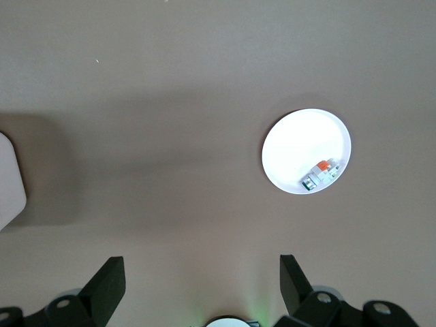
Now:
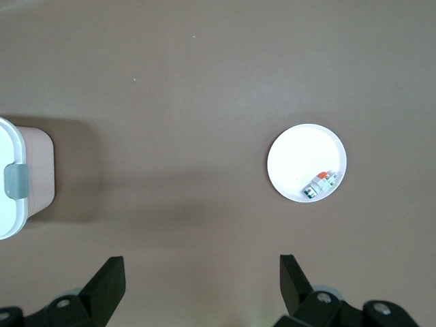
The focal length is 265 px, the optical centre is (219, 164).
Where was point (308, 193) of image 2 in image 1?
[307, 185]
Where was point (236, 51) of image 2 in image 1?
[221, 18]
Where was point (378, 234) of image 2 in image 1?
[378, 220]
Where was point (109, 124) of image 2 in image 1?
[74, 116]
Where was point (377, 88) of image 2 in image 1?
[394, 60]
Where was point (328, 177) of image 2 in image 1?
[329, 168]
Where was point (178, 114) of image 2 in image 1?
[155, 101]
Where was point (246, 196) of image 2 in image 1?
[238, 189]
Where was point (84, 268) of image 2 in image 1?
[73, 265]
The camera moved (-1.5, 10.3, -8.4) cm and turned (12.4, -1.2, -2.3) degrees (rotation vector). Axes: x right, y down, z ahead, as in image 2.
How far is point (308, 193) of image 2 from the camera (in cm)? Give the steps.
Match in image 1: (307, 185)
Lens distortion: small
With the camera's turn undone = (307, 185) rotated by (-12.4, 1.2, 2.3) degrees = (315, 249)
Shift in y = 249 - 193 = 56 px
Pixels from centre = 249 - 164 = 85 px
Depth = (focal length · move down - pixels from centre · move ahead) / shift = (265 · 10.3 - 85 · (-8.4)) / 56 = (2729.5 - (-714)) / 56 = 3443.5 / 56 = 61.5 cm
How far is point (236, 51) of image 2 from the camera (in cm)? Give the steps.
Match in image 1: (221, 18)
Lens distortion: small
With the camera's turn undone = (221, 18) rotated by (-12.4, 1.2, 2.3) degrees = (230, 86)
Shift in y = 86 - 51 = 35 px
Pixels from centre = 86 - 164 = -78 px
Depth = (focal length · move down - pixels from centre · move ahead) / shift = (265 · 10.3 - (-78) · (-8.4)) / 35 = (2729.5 - 655.2) / 35 = 2074.3 / 35 = 59.3 cm
